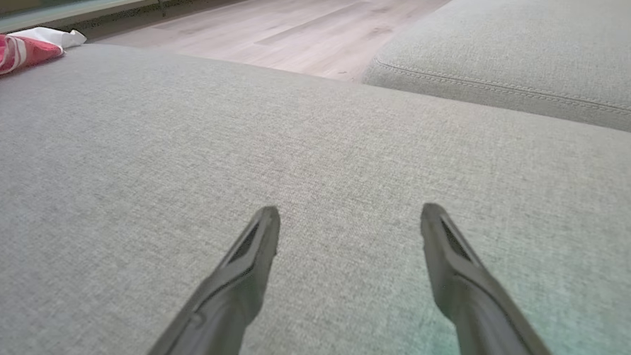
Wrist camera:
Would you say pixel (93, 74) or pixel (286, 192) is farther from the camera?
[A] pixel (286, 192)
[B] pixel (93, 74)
[B]
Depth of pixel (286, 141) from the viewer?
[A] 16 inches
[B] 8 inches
[B]
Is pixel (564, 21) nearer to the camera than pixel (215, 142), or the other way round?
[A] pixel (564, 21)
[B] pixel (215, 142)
[B]
